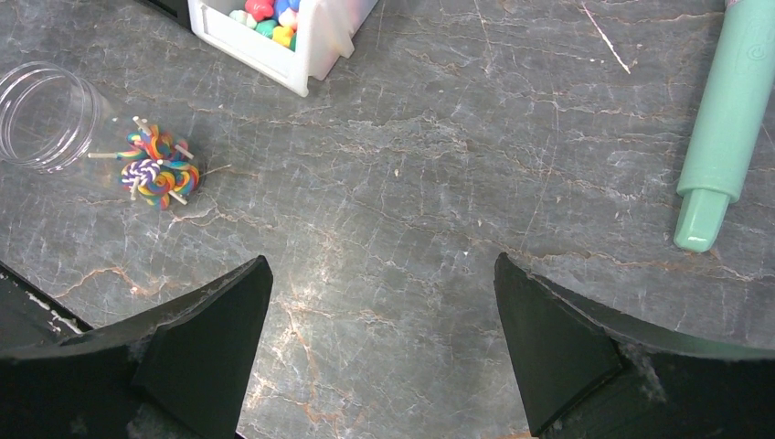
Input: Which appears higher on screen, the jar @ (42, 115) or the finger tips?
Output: The jar @ (42, 115) is higher in the photo.
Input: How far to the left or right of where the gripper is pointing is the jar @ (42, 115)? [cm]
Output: It's 19.2 centimeters to the left.
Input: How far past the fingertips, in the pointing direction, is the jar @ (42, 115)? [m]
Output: About 0.104 meters.
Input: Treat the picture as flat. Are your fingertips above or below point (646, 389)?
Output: The fingertips appear above point (646, 389) in the picture.
